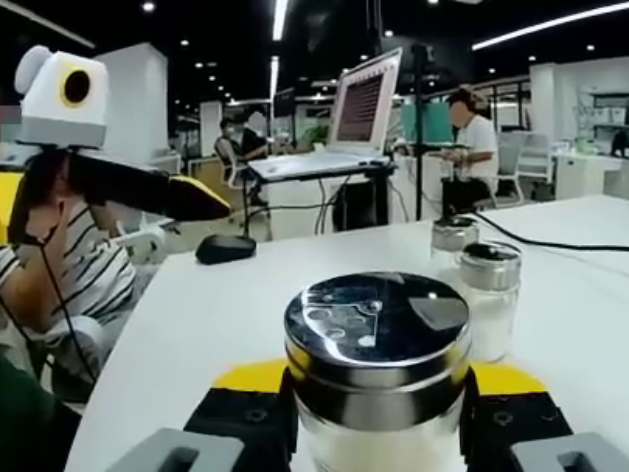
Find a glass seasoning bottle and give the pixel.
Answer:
(378,443)

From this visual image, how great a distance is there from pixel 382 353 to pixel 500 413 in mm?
36

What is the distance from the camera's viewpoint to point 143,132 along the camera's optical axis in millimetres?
3410

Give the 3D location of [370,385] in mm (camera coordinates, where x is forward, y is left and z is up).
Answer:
(69, -12, -35)

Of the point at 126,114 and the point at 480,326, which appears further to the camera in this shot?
the point at 126,114

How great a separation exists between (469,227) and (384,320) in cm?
21.7

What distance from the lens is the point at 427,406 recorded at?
0.071 meters

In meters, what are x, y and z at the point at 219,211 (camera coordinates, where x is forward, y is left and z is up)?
(0.204, 0.061, 0.015)

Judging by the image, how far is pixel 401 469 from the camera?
3.07 inches

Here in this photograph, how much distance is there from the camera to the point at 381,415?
0.071m

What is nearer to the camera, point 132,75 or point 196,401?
point 196,401

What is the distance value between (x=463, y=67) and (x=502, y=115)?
4169 millimetres

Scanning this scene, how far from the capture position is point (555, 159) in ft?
8.552

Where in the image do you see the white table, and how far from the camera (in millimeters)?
[180,342], 283 millimeters

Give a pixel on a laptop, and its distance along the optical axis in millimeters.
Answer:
(364, 101), 726 millimeters

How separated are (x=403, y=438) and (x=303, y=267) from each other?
374mm

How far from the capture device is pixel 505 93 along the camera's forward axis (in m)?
4.798

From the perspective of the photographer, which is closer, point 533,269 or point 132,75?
point 533,269

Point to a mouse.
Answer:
(221, 249)

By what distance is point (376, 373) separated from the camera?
0.067 metres

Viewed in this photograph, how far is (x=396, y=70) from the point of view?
23.14 inches
